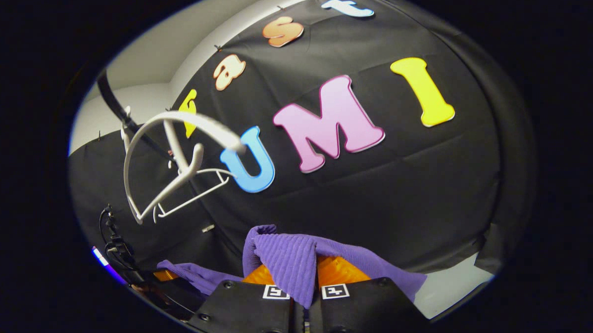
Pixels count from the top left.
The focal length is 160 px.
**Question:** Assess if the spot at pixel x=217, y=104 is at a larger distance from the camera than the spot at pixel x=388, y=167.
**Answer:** yes

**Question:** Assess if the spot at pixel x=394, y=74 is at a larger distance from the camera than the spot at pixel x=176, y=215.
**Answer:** no

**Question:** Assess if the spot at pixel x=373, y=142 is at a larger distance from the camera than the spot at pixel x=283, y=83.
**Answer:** no

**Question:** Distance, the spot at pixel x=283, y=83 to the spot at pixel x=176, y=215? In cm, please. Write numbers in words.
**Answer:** one hundred ten centimetres

